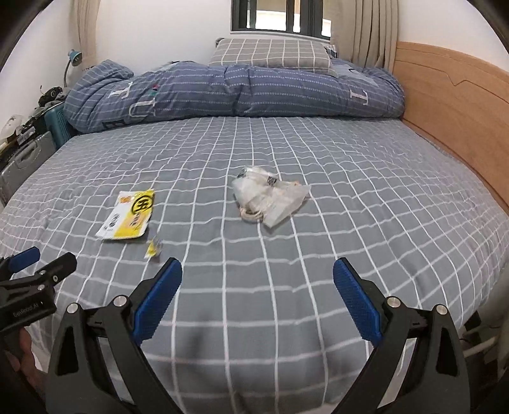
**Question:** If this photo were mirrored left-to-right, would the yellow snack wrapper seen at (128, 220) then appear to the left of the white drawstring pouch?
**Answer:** no

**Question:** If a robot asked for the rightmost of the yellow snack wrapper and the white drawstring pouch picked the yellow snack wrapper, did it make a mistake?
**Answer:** yes

